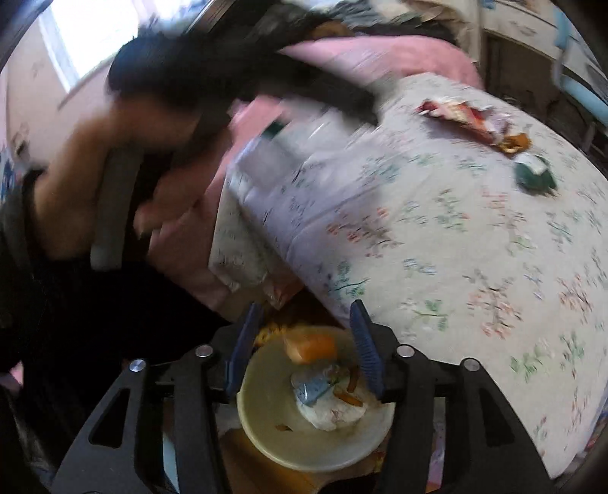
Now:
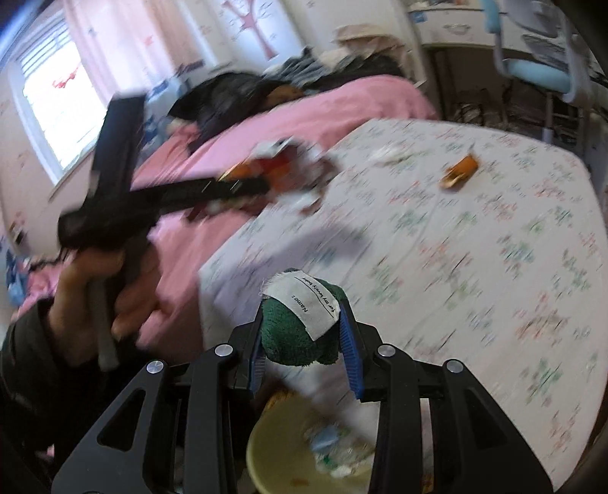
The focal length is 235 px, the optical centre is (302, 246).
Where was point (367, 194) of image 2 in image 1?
[428, 130]
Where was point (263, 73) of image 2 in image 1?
[312, 8]
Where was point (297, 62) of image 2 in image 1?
[351, 5]
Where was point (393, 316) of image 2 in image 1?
[461, 245]
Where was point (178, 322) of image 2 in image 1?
[189, 222]
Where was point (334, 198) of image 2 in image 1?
[393, 124]
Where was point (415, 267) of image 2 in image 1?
[479, 206]
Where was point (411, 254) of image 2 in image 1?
[474, 193]
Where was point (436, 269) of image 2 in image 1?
[497, 215]
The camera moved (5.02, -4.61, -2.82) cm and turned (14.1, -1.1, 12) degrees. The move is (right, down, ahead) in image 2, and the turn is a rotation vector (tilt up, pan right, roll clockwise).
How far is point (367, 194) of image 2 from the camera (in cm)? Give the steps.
Same point in image 1: (428, 130)
Lens distortion: too large to triangulate
Estimated depth ≈ 29.4 cm
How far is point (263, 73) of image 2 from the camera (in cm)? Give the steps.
Same point in image 1: (312, 8)
Lens distortion: too large to triangulate
Estimated depth ≈ 110.1 cm
